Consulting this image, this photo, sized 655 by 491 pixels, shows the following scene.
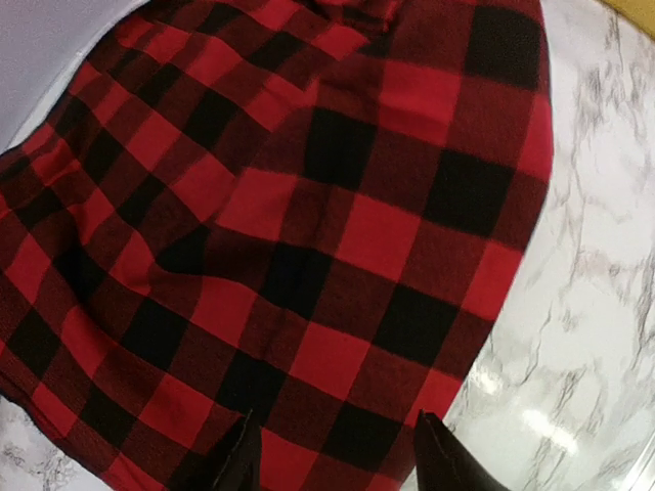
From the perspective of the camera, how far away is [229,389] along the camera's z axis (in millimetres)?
199

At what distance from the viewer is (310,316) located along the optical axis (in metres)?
0.20

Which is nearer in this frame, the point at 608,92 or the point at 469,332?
the point at 469,332

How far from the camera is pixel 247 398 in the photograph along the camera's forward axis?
0.644 feet

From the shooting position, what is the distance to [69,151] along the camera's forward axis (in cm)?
24.2

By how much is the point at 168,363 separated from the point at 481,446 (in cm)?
21.5

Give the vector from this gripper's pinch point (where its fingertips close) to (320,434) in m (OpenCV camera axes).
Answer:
(-0.009, 0.056, 0.095)

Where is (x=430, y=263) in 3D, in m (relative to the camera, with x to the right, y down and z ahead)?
(0.056, 0.006, 0.194)

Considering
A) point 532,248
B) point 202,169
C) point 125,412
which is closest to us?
point 125,412

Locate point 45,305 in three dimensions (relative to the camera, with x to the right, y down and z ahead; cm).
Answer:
(-20.5, 3.8, 18.4)

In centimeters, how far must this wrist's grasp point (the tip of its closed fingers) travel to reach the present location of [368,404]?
10.4

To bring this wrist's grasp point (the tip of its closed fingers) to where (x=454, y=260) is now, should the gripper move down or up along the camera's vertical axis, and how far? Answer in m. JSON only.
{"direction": "up", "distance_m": 0.049}

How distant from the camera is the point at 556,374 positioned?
195 millimetres

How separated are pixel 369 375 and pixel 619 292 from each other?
20.2cm

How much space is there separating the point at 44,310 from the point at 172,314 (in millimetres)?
102

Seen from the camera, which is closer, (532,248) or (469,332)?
(469,332)

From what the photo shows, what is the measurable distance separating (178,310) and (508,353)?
0.22 m

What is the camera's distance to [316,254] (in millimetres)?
205

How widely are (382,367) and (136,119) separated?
27.6 cm

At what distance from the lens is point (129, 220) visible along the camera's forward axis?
23.2 cm

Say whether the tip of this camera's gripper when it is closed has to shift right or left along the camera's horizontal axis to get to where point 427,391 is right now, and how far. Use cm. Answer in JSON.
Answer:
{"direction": "right", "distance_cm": 5.4}

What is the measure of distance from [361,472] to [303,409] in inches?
2.15

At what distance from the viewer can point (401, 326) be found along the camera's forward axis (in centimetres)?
19.3

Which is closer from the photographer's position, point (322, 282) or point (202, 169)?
point (322, 282)

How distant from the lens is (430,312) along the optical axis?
19.2 centimetres

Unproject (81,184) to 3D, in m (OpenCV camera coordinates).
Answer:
(-0.221, -0.059, 0.242)

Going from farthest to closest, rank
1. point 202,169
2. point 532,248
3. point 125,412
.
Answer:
point 202,169 → point 532,248 → point 125,412
